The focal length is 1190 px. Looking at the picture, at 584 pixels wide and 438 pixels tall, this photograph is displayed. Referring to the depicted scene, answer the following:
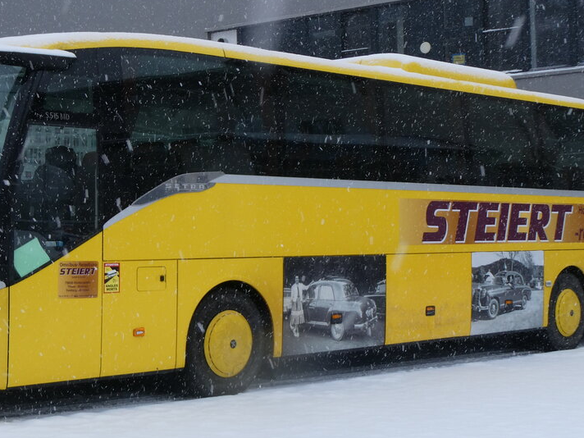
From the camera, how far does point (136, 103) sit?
10050mm

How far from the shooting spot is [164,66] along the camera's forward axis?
1034 centimetres

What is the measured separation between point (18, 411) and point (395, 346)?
7325 mm

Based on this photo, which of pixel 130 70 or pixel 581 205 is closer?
pixel 130 70

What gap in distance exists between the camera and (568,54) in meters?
24.6

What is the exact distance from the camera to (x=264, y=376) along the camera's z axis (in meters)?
12.7

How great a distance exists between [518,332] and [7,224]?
8.55m

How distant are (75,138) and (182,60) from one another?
1.42 meters

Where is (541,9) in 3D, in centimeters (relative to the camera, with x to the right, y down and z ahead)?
(516, -433, 2478)

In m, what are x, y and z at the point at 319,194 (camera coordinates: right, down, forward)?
(0.27, -0.24, 11.80)

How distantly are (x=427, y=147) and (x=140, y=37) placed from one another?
4.29 meters

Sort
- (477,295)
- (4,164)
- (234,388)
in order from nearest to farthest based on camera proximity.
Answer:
(4,164)
(234,388)
(477,295)

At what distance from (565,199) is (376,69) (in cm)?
402

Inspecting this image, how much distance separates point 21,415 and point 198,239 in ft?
7.12

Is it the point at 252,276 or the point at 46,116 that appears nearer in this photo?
the point at 46,116

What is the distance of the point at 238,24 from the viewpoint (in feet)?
95.4

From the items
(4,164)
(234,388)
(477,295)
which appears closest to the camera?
(4,164)

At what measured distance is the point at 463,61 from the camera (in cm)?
2600

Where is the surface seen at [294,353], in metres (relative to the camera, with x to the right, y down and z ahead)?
(0.02, 1.31, 11.55)

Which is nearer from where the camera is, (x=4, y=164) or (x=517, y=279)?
(x=4, y=164)

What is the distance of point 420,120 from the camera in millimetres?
13236

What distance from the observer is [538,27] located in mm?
24885

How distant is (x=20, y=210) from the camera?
9.20 metres
